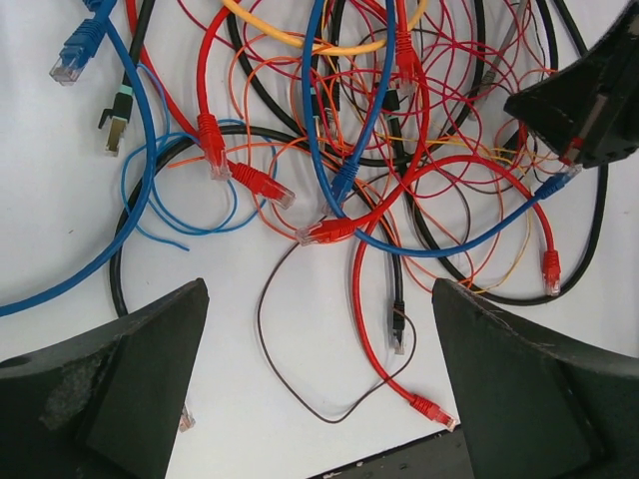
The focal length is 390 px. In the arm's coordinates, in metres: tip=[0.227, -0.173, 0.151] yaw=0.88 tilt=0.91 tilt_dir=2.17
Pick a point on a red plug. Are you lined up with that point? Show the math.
Red plug: at (256, 180)
Where the gripper would land, going straight down: (255, 264)
Gap right in the picture ≈ -0.004 m
Gap up in the picture ≈ 0.056 m
Picture right, in the arm's axes = (cos(yaw), sin(yaw)) = (cos(0.88), sin(0.88)) = (0.637, 0.771)
Picture up, in the arm's axes = (-sin(yaw), cos(yaw)) = (-0.771, 0.637)
Move = gap right × picture right + gap up × picture up = -0.004 × (0.637, 0.771) + 0.056 × (-0.771, 0.637) = (-0.046, 0.033) m
Goal = tip + move = (0.227, -0.173) + (-0.046, 0.033) = (0.181, -0.140) m
Length of the move = √((-0.046)² + 0.033²) = 0.057 m
Lined up (within 0.02 m)? 0.057 ≥ 0.02, so no
